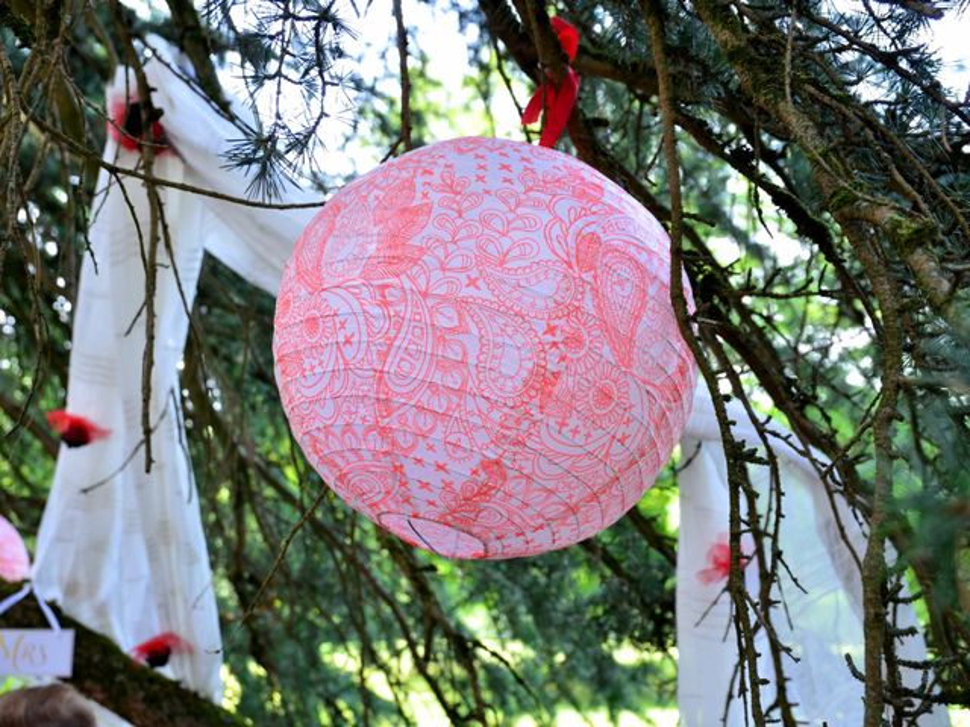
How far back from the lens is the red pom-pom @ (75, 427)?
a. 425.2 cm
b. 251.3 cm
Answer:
b. 251.3 cm
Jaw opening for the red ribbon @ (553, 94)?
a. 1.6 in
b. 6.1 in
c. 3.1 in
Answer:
a. 1.6 in
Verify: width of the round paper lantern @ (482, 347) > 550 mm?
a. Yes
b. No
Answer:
b. No
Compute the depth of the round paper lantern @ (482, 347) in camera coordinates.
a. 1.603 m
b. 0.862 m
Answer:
a. 1.603 m
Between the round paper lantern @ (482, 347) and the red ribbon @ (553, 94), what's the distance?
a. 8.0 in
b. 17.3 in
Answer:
b. 17.3 in
